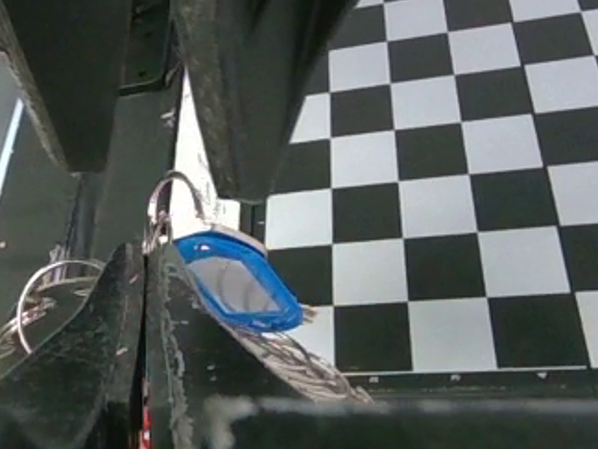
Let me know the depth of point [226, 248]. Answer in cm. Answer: Point [226, 248] sits about 16.5 centimeters away.
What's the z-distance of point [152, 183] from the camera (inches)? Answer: I'd estimate 19.7 inches.
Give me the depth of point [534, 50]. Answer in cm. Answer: Close to 47.4 centimeters.
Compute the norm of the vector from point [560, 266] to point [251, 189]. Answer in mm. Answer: Approximately 270 millimeters.
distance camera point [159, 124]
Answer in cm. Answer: Estimated at 52.9 centimeters.
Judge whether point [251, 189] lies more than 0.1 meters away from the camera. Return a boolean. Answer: True
